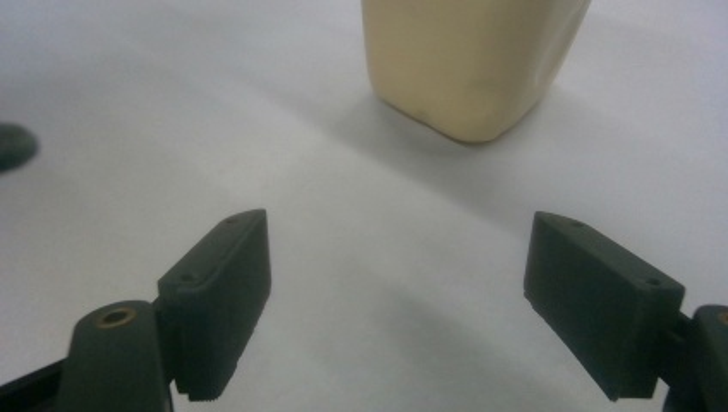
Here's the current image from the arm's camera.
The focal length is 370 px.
Determine whether pixel 457,43 or pixel 574,333 is closer to the camera.
A: pixel 457,43 B: pixel 574,333
B
the camera and pixel 557,275 more than 20 centimetres apart?
A: Yes B: No
B
Roughly how far is pixel 582,60 from pixel 689,136 in the actual scene?
A: 7.2 centimetres B: 12.9 centimetres C: 2.2 centimetres D: 4.0 centimetres
A
Give me the depth of pixel 335,52.
A: 15.7 centimetres B: 10.3 centimetres C: 6.7 centimetres D: 24.0 centimetres
D
Tell me which of pixel 582,60 and pixel 100,263 sits nearer to the lens.
A: pixel 100,263 B: pixel 582,60
A
Work out how far pixel 689,136 is from the camera's viewpoint.
A: 9.2 centimetres B: 18.5 centimetres C: 37.2 centimetres D: 75.0 centimetres
B
